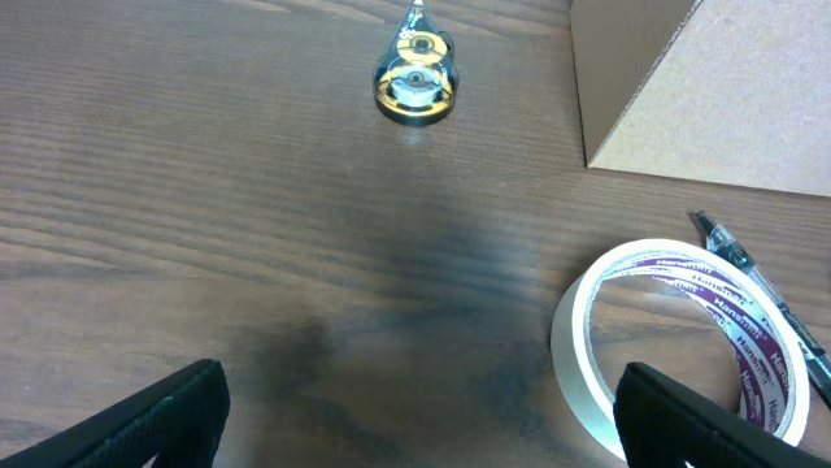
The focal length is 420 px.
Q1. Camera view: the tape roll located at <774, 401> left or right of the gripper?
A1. Right.

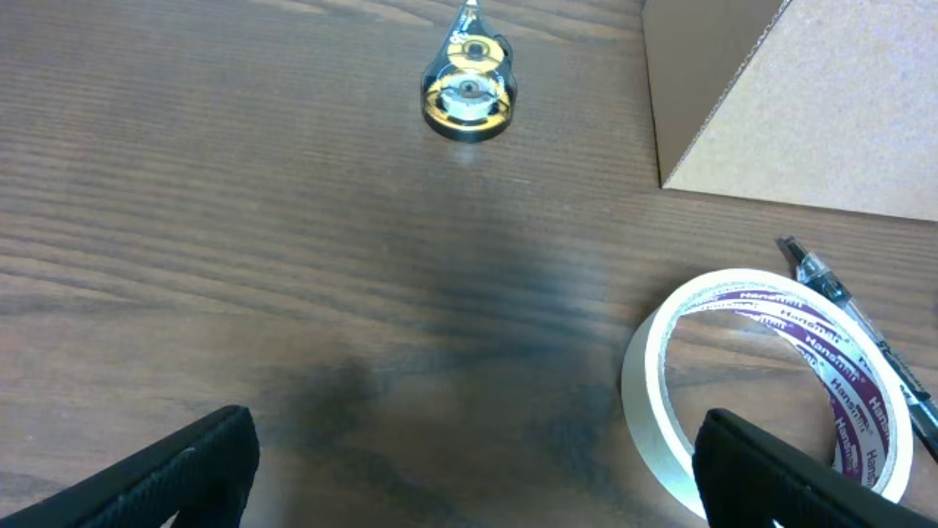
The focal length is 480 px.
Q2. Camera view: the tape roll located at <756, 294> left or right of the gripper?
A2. Right.

